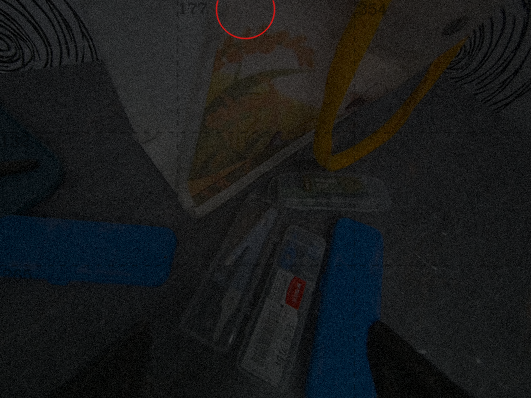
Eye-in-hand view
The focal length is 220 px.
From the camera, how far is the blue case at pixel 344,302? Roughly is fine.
0.20 m or so.

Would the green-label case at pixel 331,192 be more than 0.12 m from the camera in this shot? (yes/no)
yes

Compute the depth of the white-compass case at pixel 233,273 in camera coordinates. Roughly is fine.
0.20 m from the camera.

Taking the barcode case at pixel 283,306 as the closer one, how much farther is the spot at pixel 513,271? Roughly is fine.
Looks like 0.06 m.

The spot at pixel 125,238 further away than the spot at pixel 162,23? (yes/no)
yes

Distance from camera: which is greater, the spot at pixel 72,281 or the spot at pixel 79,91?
The spot at pixel 79,91, it's more distant.

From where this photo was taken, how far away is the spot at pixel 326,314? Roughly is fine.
The depth is 0.19 m.

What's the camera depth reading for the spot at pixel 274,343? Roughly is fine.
That's 0.17 m.

